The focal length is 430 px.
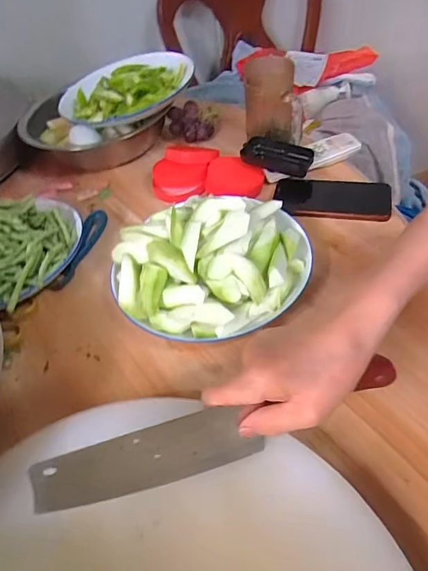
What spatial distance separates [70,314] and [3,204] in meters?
0.184

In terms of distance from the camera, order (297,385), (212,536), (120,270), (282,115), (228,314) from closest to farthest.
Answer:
(297,385)
(212,536)
(228,314)
(120,270)
(282,115)

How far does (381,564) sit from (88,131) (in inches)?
26.36

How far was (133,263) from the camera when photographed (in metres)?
0.504

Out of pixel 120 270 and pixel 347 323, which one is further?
pixel 120 270

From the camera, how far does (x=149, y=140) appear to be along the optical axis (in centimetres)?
74.1

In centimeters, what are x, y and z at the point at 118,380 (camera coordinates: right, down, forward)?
(-10.5, 10.5, 47.5)

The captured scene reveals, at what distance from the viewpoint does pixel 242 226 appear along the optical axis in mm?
474

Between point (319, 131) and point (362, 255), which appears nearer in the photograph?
point (362, 255)

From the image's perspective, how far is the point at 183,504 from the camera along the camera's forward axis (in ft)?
1.145

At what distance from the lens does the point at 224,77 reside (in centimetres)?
100.0

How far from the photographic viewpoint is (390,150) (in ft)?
3.197

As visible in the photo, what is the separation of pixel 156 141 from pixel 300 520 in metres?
0.625

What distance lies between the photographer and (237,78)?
1000mm

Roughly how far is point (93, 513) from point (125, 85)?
642 millimetres

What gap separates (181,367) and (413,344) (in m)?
0.248

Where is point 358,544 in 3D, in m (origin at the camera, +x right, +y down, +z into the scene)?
(0.109, 0.196, 0.325)

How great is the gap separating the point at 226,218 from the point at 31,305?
0.278 m

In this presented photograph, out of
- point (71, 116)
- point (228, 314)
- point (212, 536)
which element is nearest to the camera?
point (212, 536)

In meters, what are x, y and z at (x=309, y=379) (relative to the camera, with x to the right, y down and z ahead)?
(0.065, 0.064, 0.293)

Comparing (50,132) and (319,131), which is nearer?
(50,132)

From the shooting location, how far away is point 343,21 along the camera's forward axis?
42.94 inches

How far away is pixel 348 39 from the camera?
1.148m
